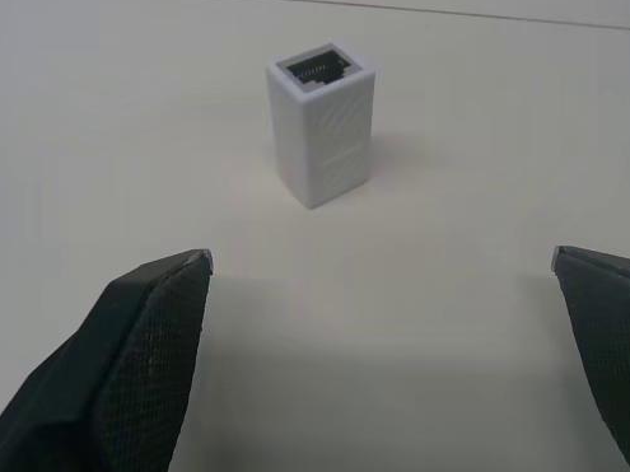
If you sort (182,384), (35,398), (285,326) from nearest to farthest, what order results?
(35,398)
(182,384)
(285,326)

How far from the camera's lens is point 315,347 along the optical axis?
0.345 ft

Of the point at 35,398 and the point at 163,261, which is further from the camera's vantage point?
the point at 163,261

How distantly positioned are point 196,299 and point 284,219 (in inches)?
1.73

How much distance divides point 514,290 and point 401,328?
0.089 feet

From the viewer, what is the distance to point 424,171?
0.450ft

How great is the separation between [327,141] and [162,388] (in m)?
0.067

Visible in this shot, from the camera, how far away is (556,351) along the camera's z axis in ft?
0.322

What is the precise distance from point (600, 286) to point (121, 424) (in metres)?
0.074

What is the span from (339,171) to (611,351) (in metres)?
0.074

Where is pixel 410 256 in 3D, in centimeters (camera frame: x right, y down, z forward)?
(2.3, 0.5, 12.0)

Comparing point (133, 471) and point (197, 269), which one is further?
point (197, 269)

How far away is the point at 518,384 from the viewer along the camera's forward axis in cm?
9.5

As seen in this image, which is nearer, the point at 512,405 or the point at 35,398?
the point at 35,398

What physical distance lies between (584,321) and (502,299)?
0.024 meters

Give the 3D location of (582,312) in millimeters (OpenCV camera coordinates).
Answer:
(47, 14, 86)

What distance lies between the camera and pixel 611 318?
0.077 metres

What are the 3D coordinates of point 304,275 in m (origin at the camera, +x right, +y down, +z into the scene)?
(-0.002, 0.009, 0.118)

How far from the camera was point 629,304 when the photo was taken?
0.072 metres

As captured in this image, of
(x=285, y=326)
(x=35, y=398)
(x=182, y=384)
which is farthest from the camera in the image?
(x=285, y=326)

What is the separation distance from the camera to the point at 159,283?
0.079 meters

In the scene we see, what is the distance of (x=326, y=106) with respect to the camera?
0.110m

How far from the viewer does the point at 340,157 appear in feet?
0.408
